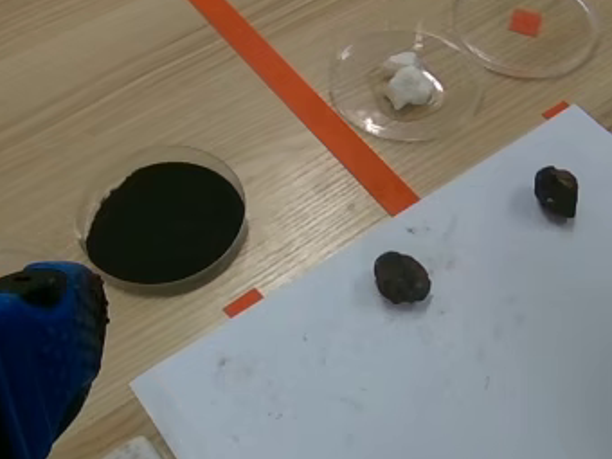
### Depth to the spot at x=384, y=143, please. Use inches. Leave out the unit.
16

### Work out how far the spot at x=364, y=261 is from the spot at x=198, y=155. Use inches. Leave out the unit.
5

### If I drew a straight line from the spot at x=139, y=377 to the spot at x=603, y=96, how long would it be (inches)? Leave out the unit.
12

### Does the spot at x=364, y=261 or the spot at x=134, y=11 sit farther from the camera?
spot at x=134, y=11

